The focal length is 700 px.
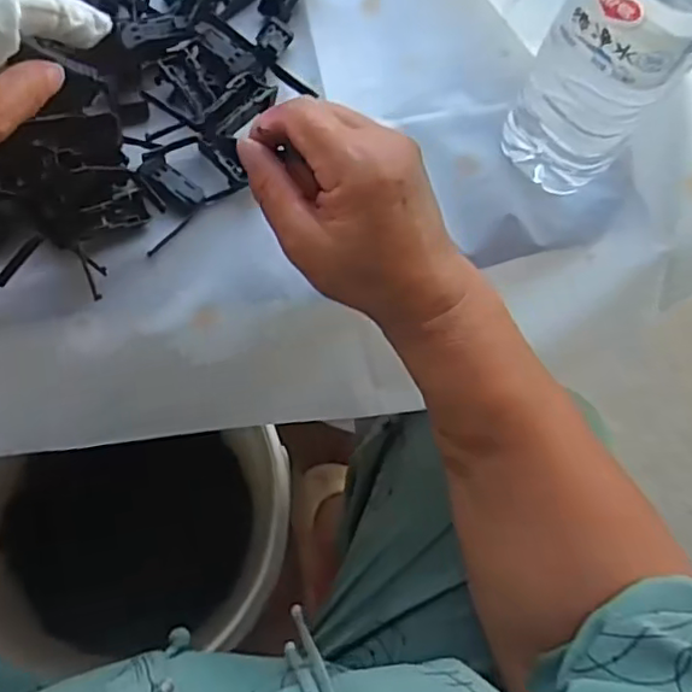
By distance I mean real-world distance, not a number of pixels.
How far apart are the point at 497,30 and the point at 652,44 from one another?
174mm

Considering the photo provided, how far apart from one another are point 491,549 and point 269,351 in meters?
0.15

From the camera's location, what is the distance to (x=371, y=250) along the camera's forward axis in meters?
0.30

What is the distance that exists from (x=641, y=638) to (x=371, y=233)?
192mm

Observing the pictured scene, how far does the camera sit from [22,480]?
0.72 m

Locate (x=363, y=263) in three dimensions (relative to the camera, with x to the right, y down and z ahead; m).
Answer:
(0.004, -0.038, 0.301)

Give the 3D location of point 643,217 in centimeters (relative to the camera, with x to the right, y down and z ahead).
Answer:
(15.4, -7.5, 40.8)

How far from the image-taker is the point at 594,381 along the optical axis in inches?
37.58

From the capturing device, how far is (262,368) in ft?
1.30

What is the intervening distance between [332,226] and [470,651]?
0.24m

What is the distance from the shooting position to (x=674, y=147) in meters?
0.39

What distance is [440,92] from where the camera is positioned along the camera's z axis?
44.6 centimetres

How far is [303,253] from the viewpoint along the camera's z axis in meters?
0.31

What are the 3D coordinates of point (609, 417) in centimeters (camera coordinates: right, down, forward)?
(31.0, 7.5, 96.4)

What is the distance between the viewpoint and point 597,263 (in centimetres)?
41.8

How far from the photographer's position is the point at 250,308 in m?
0.39
